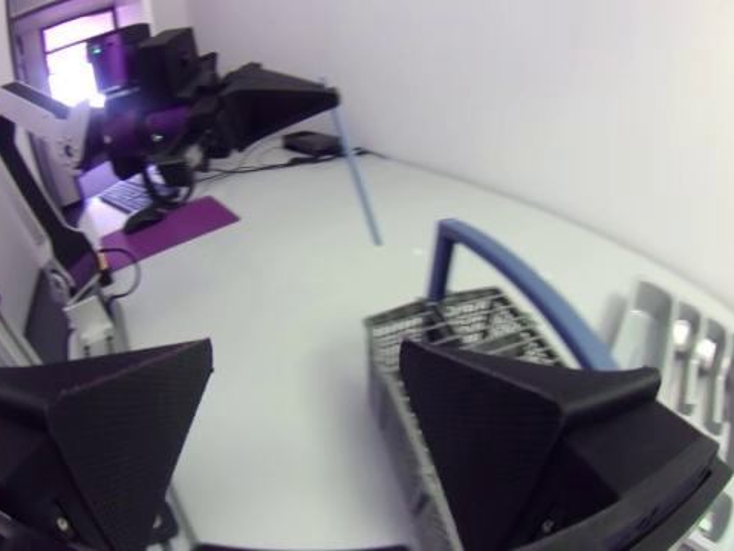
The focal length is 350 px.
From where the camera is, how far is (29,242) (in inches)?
75.07

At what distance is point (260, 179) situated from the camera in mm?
1007

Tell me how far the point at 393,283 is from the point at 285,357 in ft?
0.70

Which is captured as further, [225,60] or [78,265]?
[225,60]

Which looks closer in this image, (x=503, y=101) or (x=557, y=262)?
(x=557, y=262)

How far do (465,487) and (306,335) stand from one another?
1.318ft

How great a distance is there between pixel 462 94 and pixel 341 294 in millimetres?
636

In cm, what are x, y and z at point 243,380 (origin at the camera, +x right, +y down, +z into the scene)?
(-14.6, 13.0, 39.3)

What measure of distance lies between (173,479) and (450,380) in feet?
1.12

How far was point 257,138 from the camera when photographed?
22.9 cm

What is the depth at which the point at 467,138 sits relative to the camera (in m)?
0.86

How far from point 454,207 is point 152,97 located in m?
0.69

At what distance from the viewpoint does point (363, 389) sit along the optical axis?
0.39 meters

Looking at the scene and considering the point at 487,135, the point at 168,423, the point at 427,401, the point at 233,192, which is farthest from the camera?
the point at 233,192

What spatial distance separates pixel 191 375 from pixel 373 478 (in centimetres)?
27.5

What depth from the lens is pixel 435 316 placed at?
0.31 metres

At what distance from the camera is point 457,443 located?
0.08 m

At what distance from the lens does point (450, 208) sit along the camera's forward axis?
2.547 ft

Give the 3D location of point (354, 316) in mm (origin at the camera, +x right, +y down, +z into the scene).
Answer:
(-18, 57, 491)

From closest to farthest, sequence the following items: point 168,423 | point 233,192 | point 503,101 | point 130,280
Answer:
point 168,423
point 130,280
point 503,101
point 233,192

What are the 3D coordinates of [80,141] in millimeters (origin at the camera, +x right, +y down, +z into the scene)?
(-241, -115, 205)

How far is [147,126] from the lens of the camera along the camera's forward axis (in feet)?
0.67
